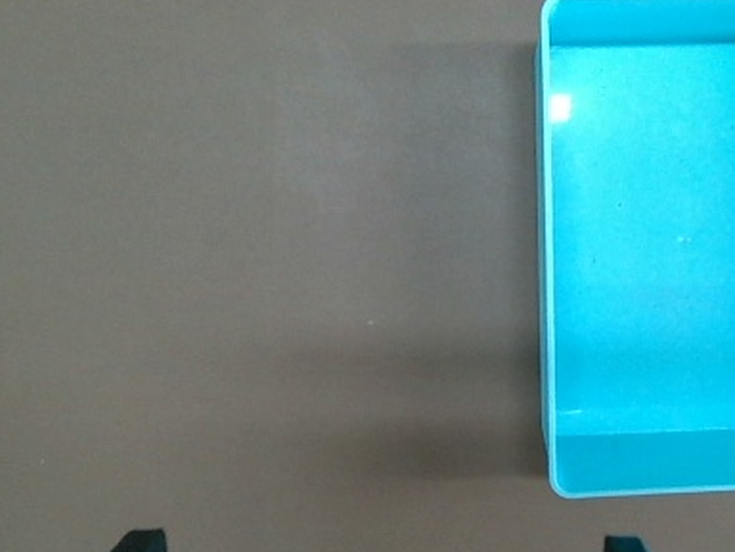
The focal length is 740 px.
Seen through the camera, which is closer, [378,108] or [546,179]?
[546,179]

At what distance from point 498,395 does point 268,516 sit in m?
0.206

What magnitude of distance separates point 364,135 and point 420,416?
0.220m

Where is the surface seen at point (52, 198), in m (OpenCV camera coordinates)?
(-0.237, -0.059, 0.586)

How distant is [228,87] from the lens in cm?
56.6

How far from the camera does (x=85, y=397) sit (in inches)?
23.57

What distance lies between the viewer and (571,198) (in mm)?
549

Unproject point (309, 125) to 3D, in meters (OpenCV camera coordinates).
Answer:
(-0.043, -0.112, 0.563)

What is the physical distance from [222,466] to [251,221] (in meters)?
0.194

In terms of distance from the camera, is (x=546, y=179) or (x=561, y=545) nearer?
(x=546, y=179)

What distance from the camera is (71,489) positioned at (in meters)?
0.607

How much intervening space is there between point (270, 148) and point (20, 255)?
0.690 feet

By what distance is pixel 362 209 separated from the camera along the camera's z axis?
56.5 centimetres

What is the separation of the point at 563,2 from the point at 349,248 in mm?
233

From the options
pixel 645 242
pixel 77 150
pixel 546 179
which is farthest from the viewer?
pixel 77 150

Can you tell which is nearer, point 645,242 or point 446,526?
point 645,242

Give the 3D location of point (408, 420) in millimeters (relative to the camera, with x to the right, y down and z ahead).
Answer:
(33, 113, 576)

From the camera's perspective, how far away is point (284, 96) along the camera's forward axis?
0.563m

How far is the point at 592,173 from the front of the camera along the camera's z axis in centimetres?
54.6

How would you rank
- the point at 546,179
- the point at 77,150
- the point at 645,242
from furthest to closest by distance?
the point at 77,150 → the point at 645,242 → the point at 546,179

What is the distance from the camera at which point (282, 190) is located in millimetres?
569

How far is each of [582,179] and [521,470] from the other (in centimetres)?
23.1

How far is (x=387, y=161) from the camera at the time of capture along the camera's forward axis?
560 mm
